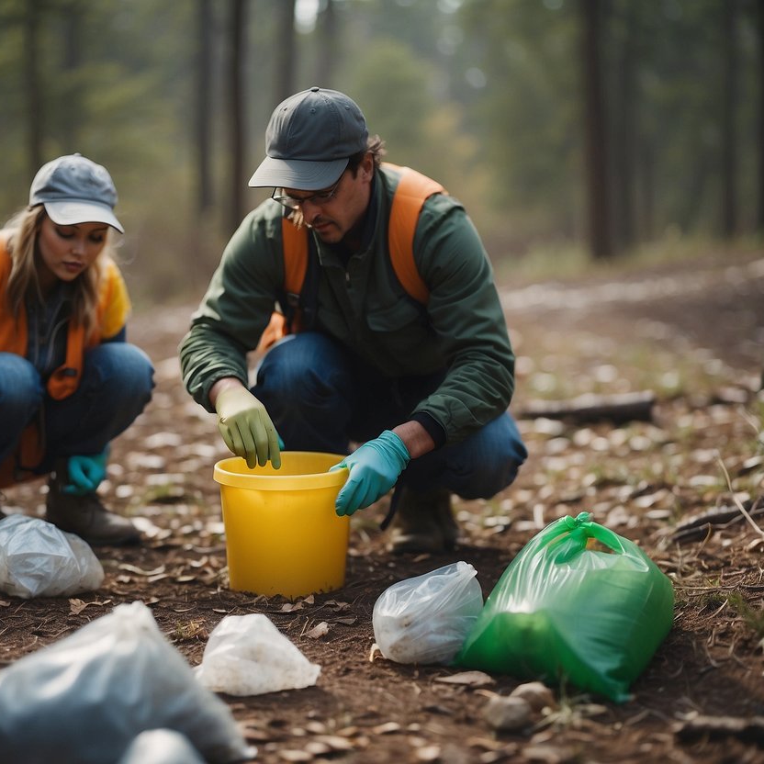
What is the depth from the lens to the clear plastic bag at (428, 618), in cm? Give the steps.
Opposite edges: (372, 612), (481, 612)
True span across the line of sight: about 25.2 cm
Apparent span = 481 - 372 = 109 px
Focal length: about 890 px
Depth = focal length * true span / apparent span = 890 * 25.2 / 109 = 205.8 cm
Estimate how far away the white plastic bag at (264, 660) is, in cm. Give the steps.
Opposite edges: (196, 676), (320, 666)
True span across the line of sight: about 26.7 cm
Apparent span = sqrt((320 - 196)^2 + (676 - 666)^2) = 124 px
Depth = focal length * true span / apparent span = 890 * 26.7 / 124 = 191.6 cm
